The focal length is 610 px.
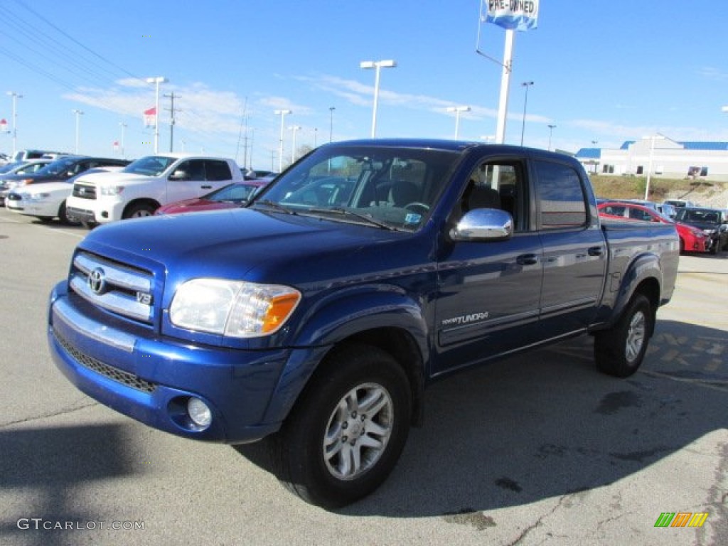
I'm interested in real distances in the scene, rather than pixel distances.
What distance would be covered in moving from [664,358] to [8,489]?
6.08 m

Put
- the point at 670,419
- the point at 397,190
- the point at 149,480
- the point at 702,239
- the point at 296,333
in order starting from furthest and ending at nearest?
the point at 702,239
the point at 670,419
the point at 397,190
the point at 149,480
the point at 296,333

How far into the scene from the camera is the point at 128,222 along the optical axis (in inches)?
137

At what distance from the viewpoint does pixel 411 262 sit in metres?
3.27

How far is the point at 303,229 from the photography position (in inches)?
131

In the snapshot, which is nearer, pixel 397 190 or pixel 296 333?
pixel 296 333

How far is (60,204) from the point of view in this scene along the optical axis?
1472 cm

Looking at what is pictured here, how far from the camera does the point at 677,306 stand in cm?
998

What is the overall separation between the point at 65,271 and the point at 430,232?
279 inches

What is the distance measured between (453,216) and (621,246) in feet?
7.86

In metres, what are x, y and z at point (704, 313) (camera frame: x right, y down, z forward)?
(5.19, 0.62, 9.37)

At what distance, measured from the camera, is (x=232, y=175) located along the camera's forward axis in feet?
46.8

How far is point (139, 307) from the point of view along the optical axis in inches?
111

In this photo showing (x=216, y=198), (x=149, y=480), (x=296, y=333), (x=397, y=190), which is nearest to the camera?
(x=296, y=333)

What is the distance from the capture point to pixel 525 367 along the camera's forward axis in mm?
5863

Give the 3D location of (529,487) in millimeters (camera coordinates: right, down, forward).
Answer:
(941, 1221, 3502)

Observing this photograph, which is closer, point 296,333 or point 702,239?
point 296,333

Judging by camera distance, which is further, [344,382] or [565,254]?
[565,254]

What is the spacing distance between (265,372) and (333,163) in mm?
2193

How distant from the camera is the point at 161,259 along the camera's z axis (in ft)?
9.25

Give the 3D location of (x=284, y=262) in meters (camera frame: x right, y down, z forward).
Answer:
(-0.36, -0.05, 2.76)

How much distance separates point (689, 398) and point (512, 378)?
58.5 inches

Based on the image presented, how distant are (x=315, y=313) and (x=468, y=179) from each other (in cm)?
155
